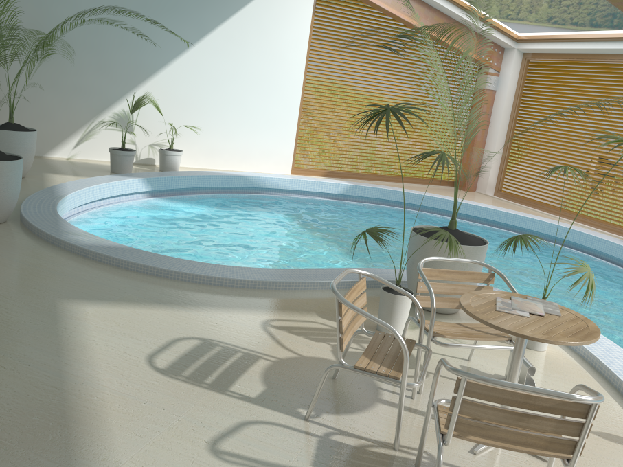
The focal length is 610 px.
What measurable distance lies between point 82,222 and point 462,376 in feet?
19.9

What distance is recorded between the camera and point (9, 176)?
575 cm

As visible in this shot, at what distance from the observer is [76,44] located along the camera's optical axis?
9675 millimetres

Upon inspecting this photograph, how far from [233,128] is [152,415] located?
8.55 m

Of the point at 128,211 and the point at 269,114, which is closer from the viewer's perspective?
the point at 128,211

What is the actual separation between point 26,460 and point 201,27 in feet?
29.6

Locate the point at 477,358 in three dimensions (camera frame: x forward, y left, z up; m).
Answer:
(4.35, -1.18, -0.89)

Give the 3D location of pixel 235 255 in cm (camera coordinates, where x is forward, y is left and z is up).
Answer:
(694, 86, -25)

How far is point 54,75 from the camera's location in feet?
31.7

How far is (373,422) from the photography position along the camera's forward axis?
330 cm

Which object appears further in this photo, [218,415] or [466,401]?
[218,415]

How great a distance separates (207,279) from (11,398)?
2.16 metres

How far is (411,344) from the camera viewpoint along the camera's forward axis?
137 inches

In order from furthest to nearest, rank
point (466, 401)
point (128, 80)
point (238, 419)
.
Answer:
1. point (128, 80)
2. point (238, 419)
3. point (466, 401)

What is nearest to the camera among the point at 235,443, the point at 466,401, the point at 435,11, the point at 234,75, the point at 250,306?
the point at 466,401

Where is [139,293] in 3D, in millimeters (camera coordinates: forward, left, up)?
(4650, 1317, -459)

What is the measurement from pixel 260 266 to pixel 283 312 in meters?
2.01

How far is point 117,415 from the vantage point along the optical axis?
3013 millimetres

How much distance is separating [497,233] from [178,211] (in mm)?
5362

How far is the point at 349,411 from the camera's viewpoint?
3381 millimetres

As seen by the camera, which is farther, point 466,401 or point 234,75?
point 234,75

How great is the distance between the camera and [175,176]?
31.3ft

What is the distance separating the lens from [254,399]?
3358 millimetres
